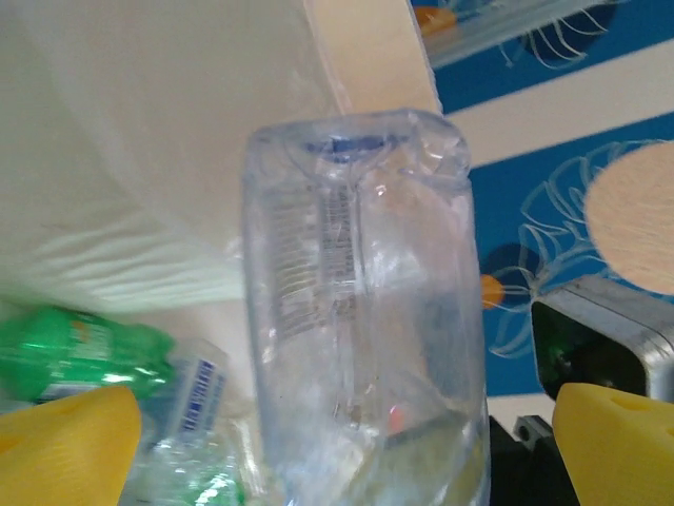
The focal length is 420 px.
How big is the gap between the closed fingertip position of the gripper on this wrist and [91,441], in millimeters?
51

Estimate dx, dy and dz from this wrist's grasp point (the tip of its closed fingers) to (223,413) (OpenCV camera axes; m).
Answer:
(-0.130, 0.147, 0.372)

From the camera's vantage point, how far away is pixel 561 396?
3.57 inches

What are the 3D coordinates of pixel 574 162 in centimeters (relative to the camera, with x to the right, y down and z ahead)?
(40.0, -15.1, 69.3)

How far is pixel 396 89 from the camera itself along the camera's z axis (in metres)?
0.360

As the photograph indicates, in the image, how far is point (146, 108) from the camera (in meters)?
0.152

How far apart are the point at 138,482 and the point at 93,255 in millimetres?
191

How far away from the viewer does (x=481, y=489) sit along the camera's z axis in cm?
15.2

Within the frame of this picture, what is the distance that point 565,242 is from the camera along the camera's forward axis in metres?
0.698

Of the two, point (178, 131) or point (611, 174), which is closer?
point (178, 131)

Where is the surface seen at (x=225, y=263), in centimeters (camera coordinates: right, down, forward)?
(-5.2, 0.5, 19.2)

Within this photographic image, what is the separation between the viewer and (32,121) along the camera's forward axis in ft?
0.646

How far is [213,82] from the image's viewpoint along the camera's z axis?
142 mm

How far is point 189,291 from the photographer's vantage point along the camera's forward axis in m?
0.247

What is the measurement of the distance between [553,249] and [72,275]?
0.699 m

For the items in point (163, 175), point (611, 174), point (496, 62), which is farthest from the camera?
point (496, 62)

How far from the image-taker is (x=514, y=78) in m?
0.733

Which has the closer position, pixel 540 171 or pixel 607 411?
pixel 607 411

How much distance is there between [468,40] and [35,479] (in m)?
0.851

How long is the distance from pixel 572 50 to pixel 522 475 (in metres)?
0.760

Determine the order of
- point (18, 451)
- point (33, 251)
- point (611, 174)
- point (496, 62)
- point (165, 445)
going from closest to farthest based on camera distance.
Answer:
point (18, 451) < point (33, 251) < point (165, 445) < point (611, 174) < point (496, 62)

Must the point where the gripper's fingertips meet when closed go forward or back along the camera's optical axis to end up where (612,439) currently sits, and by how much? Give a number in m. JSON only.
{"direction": "back", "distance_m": 0.019}

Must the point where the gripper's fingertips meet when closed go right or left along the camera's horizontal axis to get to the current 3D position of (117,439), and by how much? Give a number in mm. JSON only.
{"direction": "left", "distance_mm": 48}

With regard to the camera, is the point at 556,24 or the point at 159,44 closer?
the point at 159,44

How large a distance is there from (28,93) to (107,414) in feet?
0.586

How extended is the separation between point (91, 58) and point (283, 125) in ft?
0.257

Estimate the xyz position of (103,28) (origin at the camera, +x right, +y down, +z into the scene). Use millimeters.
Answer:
(-84, -80, 148)
